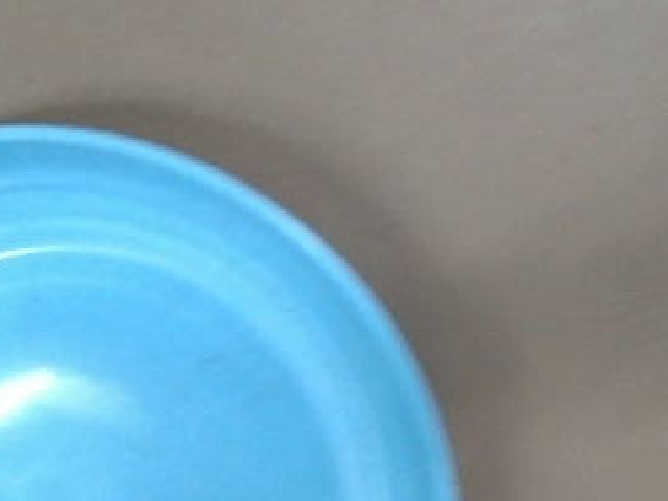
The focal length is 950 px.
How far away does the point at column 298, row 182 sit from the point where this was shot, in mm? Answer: 242
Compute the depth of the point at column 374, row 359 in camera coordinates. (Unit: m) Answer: 0.226
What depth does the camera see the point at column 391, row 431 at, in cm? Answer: 23.3
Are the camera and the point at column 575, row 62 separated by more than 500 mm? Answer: Nope.
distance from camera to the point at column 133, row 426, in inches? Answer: 9.7
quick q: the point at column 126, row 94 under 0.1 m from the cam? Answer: Nope.
